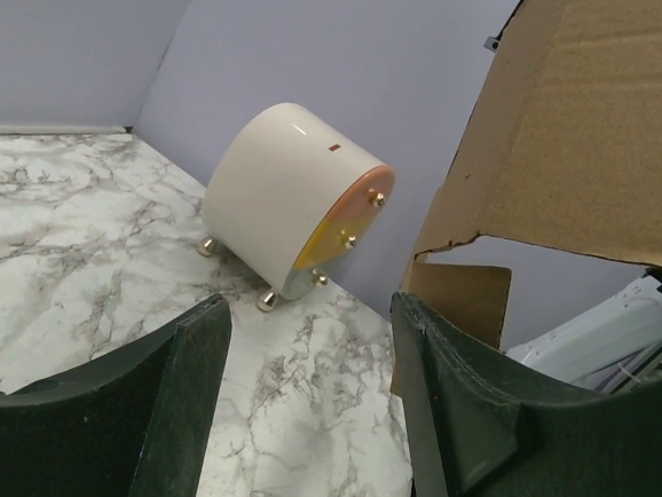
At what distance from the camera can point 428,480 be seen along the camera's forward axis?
0.321ft

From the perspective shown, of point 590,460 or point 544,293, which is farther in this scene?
point 544,293

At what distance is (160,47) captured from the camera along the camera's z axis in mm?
854

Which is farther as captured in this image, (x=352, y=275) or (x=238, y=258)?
(x=352, y=275)

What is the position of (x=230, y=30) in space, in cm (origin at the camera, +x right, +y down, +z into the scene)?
(-18.8, -40.9, 83.6)

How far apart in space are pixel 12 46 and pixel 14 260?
0.334m

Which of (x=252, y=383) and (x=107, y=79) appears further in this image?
(x=107, y=79)

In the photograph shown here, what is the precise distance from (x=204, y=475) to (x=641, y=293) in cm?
48.0

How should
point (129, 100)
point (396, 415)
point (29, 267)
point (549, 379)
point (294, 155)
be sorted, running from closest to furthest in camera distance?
point (549, 379) < point (29, 267) < point (294, 155) < point (396, 415) < point (129, 100)

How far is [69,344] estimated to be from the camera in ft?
1.344

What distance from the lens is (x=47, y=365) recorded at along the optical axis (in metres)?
0.379

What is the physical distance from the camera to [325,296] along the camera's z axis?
0.791m

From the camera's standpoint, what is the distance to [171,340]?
10.0cm

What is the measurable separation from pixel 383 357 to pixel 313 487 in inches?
12.24

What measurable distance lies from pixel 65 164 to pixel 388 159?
0.525 m

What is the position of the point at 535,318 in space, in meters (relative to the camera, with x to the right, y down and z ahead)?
(0.380, 0.131, 0.829)

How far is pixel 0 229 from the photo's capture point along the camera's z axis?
1.554ft

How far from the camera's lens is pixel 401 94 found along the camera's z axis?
78.8cm

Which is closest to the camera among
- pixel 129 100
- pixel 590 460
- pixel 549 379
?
pixel 590 460

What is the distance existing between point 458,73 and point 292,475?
656 millimetres

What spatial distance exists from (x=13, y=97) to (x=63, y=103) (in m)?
0.092

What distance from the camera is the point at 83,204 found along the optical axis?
0.595 meters

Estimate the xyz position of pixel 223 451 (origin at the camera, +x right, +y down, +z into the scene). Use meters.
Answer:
(-0.098, 0.187, 0.411)
